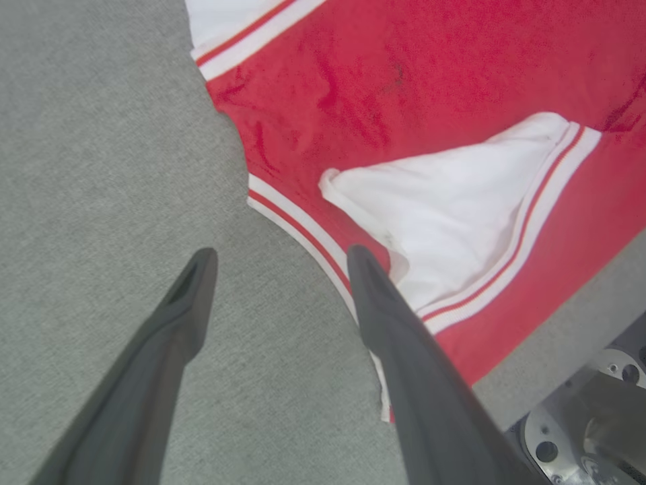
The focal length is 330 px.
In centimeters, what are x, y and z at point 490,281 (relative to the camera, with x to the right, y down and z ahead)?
(8.8, 2.1, 17.9)

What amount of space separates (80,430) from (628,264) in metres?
0.289

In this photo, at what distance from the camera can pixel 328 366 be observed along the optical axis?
0.189 m

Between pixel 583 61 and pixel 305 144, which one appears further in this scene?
pixel 583 61

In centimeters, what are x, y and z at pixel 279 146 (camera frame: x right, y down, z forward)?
(-2.2, -5.0, 16.8)

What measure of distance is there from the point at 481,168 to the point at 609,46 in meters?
0.135

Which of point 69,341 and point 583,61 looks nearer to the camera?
point 69,341

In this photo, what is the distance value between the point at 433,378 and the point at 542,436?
0.511 meters

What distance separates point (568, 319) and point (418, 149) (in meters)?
0.144

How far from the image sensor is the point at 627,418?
36.2cm

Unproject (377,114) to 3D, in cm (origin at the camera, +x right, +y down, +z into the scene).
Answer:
(3.0, -7.1, 18.2)

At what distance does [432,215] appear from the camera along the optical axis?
0.169m

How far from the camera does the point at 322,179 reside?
0.160 meters

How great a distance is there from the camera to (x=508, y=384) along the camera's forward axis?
0.211m

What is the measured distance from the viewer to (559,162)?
0.598 feet

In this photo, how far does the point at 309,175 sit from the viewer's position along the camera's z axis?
17.3 cm

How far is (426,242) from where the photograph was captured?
0.571 feet

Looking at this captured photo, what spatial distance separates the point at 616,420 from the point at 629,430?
17 millimetres

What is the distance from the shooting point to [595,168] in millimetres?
187

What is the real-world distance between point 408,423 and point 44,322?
0.674 ft
